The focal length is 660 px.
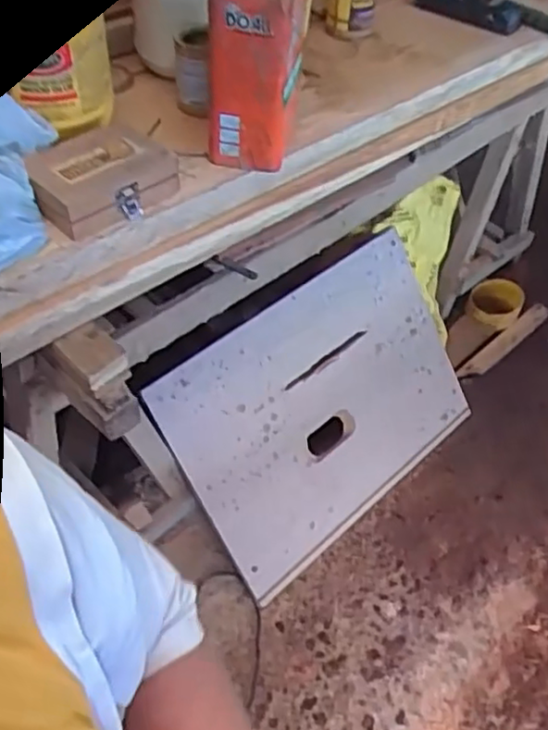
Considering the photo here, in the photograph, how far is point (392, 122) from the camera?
1.034 m

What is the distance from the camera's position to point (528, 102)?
1510mm

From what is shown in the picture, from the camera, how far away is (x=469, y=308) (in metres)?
2.012

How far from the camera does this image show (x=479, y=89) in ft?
3.766

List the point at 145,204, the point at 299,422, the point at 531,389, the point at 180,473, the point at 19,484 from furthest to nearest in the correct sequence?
the point at 531,389, the point at 299,422, the point at 180,473, the point at 145,204, the point at 19,484

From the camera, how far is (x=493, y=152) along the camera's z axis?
1685mm

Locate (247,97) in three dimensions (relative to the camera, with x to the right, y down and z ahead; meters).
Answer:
(-0.035, -0.355, 0.884)

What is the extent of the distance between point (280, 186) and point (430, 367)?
94.7 cm

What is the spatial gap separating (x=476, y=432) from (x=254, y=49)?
1.400 m

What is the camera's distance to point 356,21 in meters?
1.165

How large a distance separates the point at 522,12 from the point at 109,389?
3.368 ft

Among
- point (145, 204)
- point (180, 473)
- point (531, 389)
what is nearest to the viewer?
point (145, 204)

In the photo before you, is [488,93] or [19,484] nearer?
[19,484]

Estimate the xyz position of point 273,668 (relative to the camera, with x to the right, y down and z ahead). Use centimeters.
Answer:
(-0.1, 65.2, 141.8)

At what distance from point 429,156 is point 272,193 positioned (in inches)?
20.72

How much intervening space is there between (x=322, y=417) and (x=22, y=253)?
36.46 inches

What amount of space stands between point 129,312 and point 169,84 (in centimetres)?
36.2

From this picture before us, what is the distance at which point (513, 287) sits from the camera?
2010 millimetres

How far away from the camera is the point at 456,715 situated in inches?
55.04

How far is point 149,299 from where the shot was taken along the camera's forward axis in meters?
1.048

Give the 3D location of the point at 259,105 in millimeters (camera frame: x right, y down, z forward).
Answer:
(-19, -342, 878)

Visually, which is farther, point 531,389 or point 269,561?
point 531,389

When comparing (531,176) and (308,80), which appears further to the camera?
(531,176)
